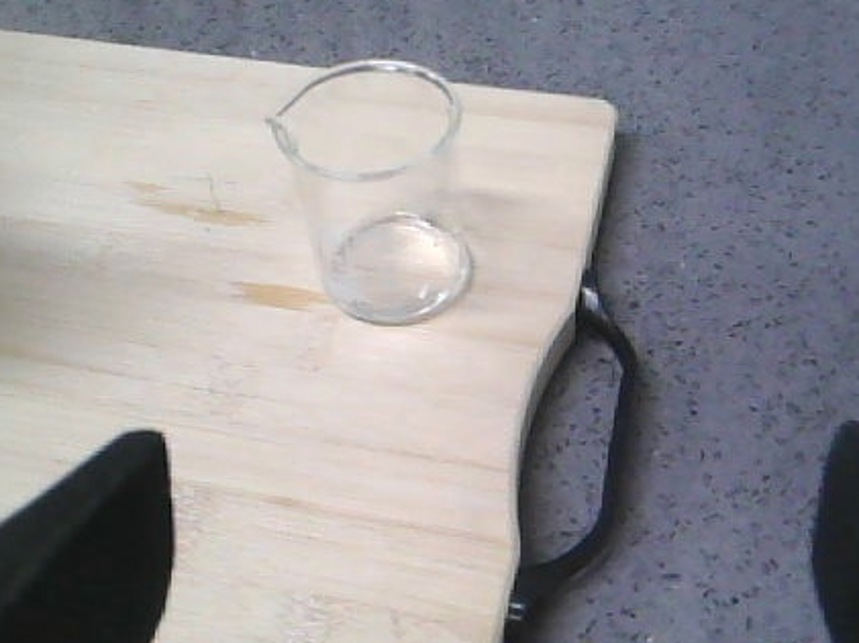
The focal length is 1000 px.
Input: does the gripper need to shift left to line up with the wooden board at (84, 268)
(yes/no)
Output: Yes.
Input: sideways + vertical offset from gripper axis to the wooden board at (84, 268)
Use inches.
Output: Shift 5.1in left and 2.0in down.
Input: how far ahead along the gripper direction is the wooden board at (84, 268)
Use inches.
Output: Around 7.5in to go.
